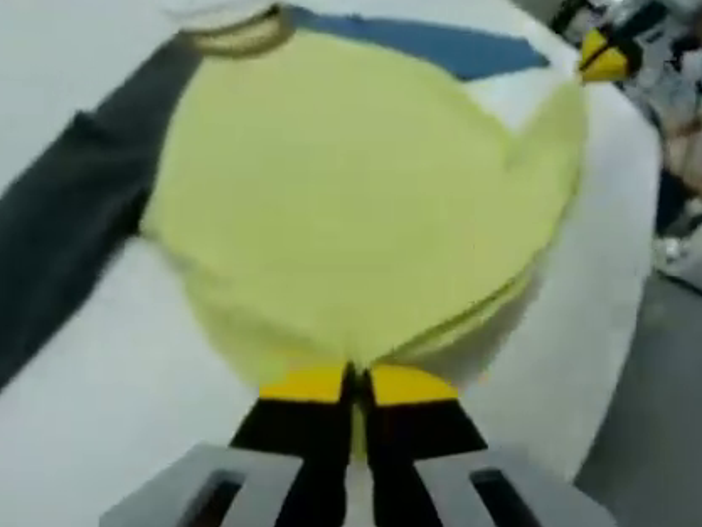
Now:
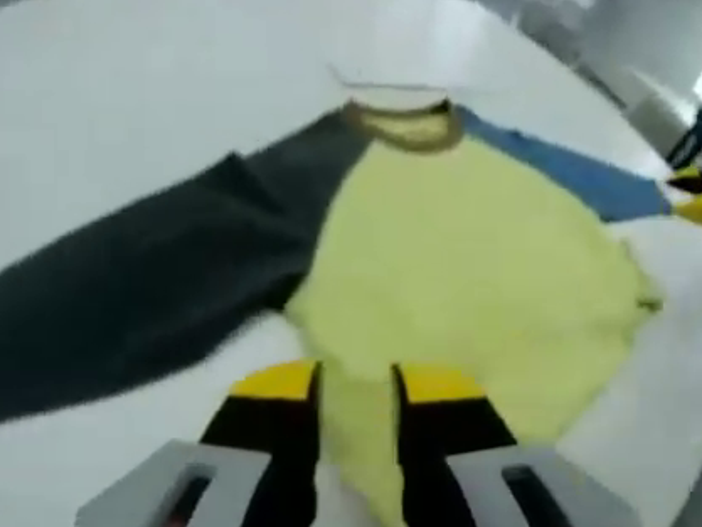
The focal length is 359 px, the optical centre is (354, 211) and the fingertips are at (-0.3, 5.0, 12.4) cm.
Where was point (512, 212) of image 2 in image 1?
[351, 90]
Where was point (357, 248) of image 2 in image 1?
[195, 157]
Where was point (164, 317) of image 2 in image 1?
[48, 276]
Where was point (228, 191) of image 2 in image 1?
[78, 147]
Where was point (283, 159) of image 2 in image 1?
[121, 99]
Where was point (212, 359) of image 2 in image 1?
[93, 299]
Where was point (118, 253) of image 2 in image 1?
[4, 241]
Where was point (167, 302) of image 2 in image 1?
[48, 262]
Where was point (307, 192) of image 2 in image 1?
[145, 122]
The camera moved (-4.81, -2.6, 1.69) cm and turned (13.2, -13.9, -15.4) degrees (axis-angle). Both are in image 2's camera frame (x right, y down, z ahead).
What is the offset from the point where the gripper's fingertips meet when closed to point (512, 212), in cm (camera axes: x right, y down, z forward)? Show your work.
Same point in image 1: (351, 90)
Lens distortion: too large to triangulate
Depth by eye ≈ 30.6 cm
Right of the camera ≈ 14.5 cm
Down from the camera ≈ 0.1 cm
From the fingertips = (right, down, depth) - fingertips = (14.5, 0.1, 30.6) - (-0.3, 5.0, 12.4) = (14.8, -4.9, 18.2) cm
Between the fingers? no
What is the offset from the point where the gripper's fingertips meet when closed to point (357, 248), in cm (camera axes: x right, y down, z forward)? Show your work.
Same point in image 1: (195, 157)
Lens distortion: too large to triangulate
Depth by eye ≈ 23.8 cm
Right of the camera = (x - centre x) * depth / focal length = (357 - 354) * 23.8 / 359 = 0.2 cm
Down from the camera = (y - centre y) * depth / focal length = (248 - 211) * 23.8 / 359 = 2.5 cm
From the fingertips = (right, down, depth) - fingertips = (0.2, 2.5, 23.8) - (-0.3, 5.0, 12.4) = (0.5, -2.5, 11.4) cm
Between the fingers? no
